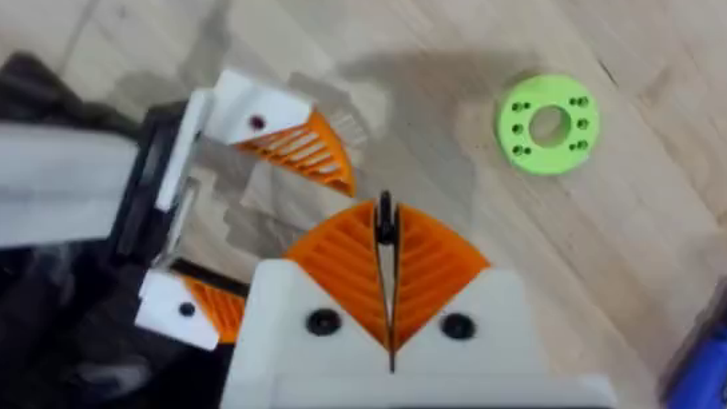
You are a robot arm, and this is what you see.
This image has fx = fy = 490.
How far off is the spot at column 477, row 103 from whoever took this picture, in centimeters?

Roughly 44.4 centimeters.

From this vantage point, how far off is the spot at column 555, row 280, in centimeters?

About 48.7 centimeters.

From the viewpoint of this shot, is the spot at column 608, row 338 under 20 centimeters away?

No

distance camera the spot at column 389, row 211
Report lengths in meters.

Roughly 0.186 meters.

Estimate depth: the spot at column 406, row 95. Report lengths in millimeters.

Roughly 445 millimeters.

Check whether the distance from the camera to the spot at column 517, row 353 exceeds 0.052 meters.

Yes

